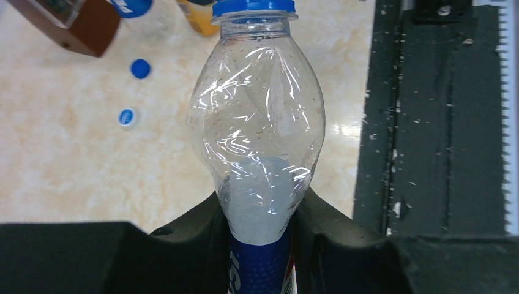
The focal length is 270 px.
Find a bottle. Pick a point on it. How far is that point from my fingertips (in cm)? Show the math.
Where the fingertips would meet: pixel (263, 181), depth ≈ 14.9 cm
Bottle: pixel (254, 119), depth ≈ 8.8 cm
Forward = object depth − fingertip depth = 8.8 − 14.9 = -6.1 cm
Right of the fingertips ≈ -0.3 cm
Down from the fingertips ≈ -2.8 cm
Straight-line distance = √(forward² + right² + down²) = √((-6.1)² + (-0.3)² + (-2.8)²) = 6.7 cm
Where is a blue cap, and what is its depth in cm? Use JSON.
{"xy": [141, 67], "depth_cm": 41.3}
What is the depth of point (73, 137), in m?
0.42
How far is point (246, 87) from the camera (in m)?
0.09
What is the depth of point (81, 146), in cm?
40.8
